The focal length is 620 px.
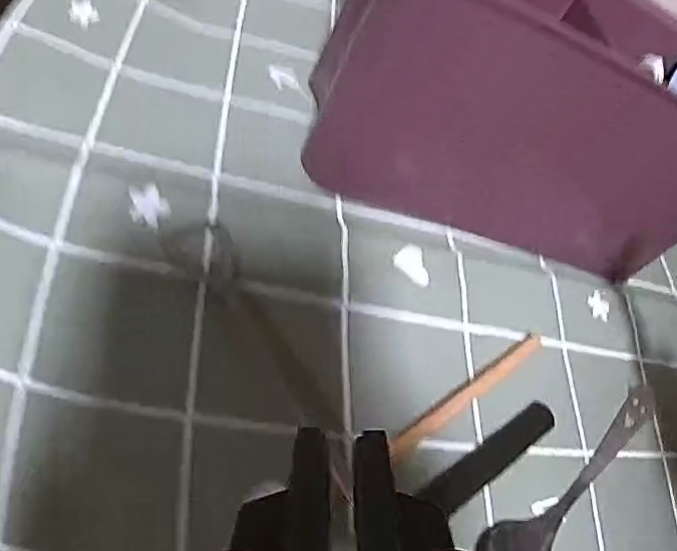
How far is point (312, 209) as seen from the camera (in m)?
0.23

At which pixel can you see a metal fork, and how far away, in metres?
(574,488), 0.205 metres

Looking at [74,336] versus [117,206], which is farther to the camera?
[117,206]

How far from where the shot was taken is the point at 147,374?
0.17 m

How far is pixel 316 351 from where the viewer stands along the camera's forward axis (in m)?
0.20

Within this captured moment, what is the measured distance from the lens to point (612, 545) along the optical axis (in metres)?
0.20

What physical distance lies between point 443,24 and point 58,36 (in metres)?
0.16

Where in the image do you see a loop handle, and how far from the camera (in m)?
(208, 247), 0.203 m

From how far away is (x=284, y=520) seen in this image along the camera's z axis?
0.09 meters

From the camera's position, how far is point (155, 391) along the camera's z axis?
170mm

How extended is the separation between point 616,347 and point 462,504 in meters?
0.12

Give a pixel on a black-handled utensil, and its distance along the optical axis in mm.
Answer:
(493,453), 202 mm

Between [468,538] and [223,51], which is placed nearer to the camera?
[468,538]

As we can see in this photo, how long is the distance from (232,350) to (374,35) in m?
0.11

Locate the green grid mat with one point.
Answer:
[92,407]

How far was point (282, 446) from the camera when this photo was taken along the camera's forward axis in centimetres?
17.6

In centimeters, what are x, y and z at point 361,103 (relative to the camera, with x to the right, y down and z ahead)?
(0.8, -5.9, 20.5)

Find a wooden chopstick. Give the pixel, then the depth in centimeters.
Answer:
(473, 392), 20.9 centimeters

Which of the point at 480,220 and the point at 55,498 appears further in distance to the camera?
the point at 480,220

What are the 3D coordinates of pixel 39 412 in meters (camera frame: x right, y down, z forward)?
(-0.081, 0.037, 0.150)

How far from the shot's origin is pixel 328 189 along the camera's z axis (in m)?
0.24

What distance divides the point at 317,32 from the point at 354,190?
0.11 metres
